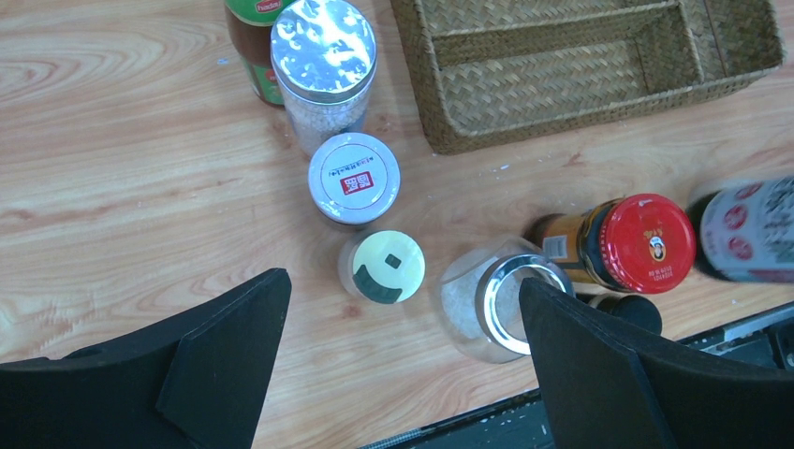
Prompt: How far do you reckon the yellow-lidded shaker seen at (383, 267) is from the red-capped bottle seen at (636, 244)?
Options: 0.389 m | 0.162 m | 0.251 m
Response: 0.162 m

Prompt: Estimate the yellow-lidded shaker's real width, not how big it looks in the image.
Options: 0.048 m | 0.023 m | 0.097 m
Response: 0.048 m

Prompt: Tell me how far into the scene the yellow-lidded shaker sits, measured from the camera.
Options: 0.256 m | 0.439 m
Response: 0.256 m

